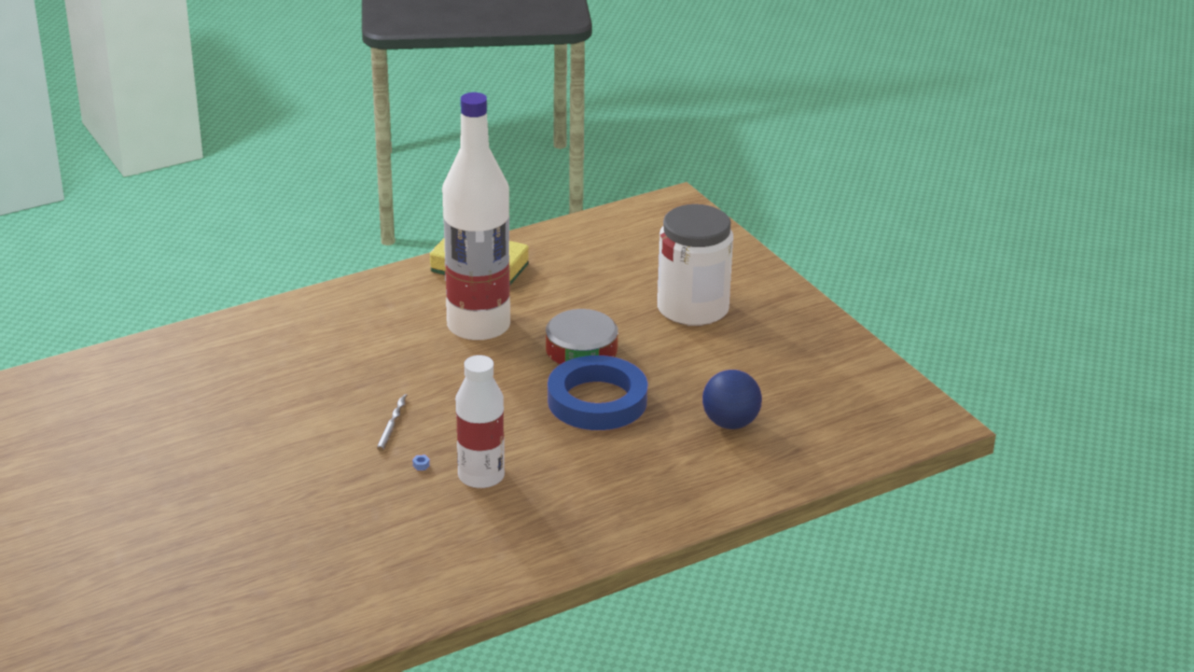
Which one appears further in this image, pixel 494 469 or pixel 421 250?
pixel 421 250

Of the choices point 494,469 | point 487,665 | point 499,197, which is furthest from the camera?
point 487,665

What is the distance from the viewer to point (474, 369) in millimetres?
2099

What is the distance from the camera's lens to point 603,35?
4889 millimetres

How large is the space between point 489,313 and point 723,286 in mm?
282

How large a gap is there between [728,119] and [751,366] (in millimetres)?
2233

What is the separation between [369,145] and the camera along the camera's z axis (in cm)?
440.8

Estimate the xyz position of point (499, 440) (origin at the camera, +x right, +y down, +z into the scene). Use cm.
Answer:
(-10.4, 11.0, 214.6)

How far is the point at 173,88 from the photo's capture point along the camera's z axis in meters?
4.22

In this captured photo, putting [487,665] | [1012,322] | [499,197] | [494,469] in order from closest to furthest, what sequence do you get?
[494,469] → [499,197] → [487,665] → [1012,322]

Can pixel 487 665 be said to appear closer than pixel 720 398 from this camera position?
No

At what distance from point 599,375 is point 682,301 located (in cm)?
15.6

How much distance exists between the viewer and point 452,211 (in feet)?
7.60

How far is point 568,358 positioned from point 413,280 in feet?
0.90

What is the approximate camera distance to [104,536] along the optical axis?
82.30 inches

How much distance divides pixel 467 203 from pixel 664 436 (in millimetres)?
348

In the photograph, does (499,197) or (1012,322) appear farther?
(1012,322)

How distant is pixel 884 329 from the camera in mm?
3825

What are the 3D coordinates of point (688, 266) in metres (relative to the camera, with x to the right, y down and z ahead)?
(0.108, -0.082, 2.383)

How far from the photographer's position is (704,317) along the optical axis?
2424 mm

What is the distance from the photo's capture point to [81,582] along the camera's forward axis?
79.88 inches

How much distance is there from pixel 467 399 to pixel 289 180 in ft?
7.40

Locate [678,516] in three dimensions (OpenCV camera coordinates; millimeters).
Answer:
(86, 190, 2131)
